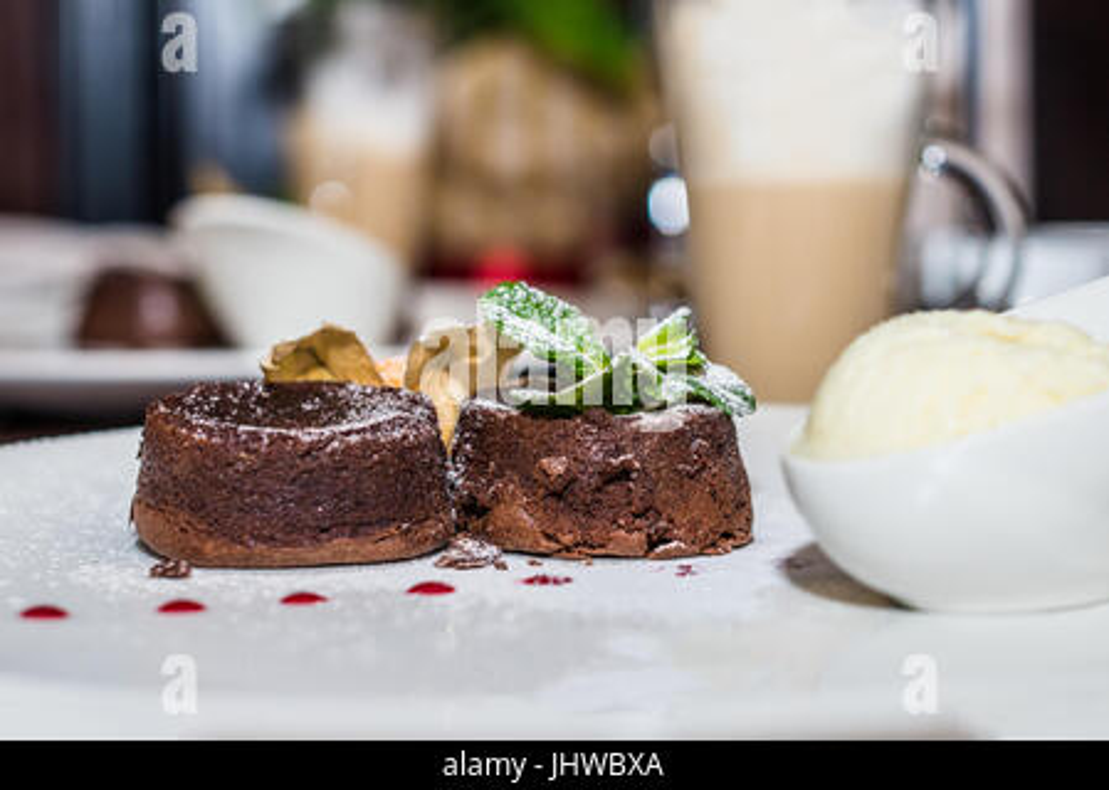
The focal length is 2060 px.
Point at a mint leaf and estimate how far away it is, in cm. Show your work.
Location: (544, 327)
Edge pixels: (487, 292), (608, 366)
Size in the image = √((608 − 487)² + (366 − 292)²) = 142 px
True size ≈ 3.1 cm
Distance = focal length × true size / size in the image = 2060 × 3.1 / 142 = 45.0 cm
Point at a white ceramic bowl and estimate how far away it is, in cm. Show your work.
Location: (287, 270)
Edge pixels: (176, 235), (396, 304)
Size in the image = √((396 − 176)² + (304 − 235)²) = 231 px
True size ≈ 8.8 cm
Distance = focal length × true size / size in the image = 2060 × 8.8 / 231 = 78.5 cm
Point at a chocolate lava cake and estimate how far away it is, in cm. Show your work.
Location: (292, 475)
Edge pixels: (139, 475), (445, 475)
Size in the image = 445 − 139 = 306 px
True size ≈ 6.6 cm
Distance = focal length × true size / size in the image = 2060 × 6.6 / 306 = 44.4 cm
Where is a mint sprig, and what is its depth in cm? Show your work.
Location: (603, 374)
Edge pixels: (482, 319), (754, 401)
Size in the image = √((754 − 482)² + (401 − 319)²) = 284 px
True size ≈ 6.3 cm
Distance = focal length × true size / size in the image = 2060 × 6.3 / 284 = 45.7 cm
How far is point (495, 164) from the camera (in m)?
1.047
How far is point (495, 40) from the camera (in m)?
1.058
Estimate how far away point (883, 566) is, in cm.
39.3
